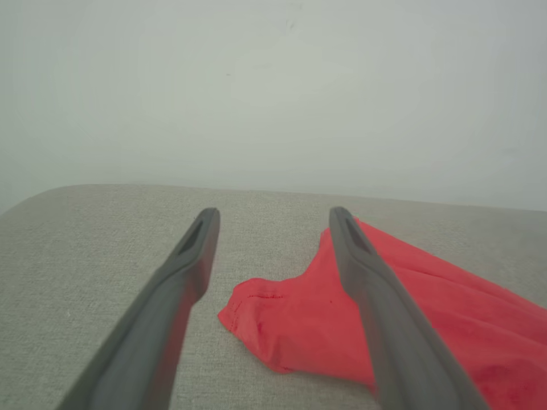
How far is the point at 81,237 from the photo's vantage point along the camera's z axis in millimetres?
325

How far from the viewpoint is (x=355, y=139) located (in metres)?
0.58

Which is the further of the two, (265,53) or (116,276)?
(265,53)

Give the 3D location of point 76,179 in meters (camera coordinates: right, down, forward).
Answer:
(-0.440, -0.058, 0.626)

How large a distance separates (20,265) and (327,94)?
52.6cm

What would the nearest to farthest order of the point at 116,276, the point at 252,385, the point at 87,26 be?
the point at 252,385 → the point at 116,276 → the point at 87,26

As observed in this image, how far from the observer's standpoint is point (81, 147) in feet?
1.93

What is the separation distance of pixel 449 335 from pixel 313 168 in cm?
44.7

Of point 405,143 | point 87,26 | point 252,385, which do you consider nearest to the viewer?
point 252,385

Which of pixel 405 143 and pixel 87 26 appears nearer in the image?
pixel 87 26

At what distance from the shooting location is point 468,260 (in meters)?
0.32

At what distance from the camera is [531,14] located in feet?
1.54

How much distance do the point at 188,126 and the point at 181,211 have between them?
252 mm

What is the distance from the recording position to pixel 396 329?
0.06 m

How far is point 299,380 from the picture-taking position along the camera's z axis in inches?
7.93

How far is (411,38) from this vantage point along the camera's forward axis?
491 mm

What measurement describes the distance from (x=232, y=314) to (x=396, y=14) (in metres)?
0.56

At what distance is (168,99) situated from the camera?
544mm

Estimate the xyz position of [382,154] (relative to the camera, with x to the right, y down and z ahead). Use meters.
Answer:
(0.237, -0.112, 0.602)

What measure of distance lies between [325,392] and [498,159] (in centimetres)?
67.9

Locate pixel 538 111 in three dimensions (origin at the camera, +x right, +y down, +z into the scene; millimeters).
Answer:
(575, -203, 556)

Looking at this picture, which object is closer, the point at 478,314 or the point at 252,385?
the point at 252,385

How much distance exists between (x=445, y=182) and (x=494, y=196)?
0.475ft
